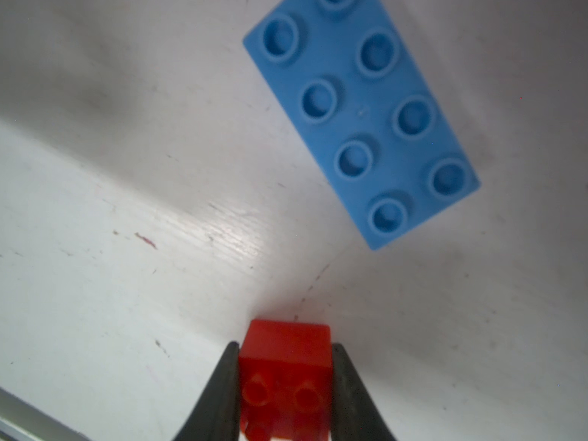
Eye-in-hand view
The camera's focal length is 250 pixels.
Aligning the claw with the light blue brick seen at (362, 113) in the gripper's own frame takes 2.0 centimetres right and 8.0 centimetres up.
The left/right gap between the gripper fingers and the red brick seen at (286, 379) measures 0.1 centimetres right.
The approach-axis offset between the TCP and the light blue brick seen at (362, 113) is 0.8 centimetres.
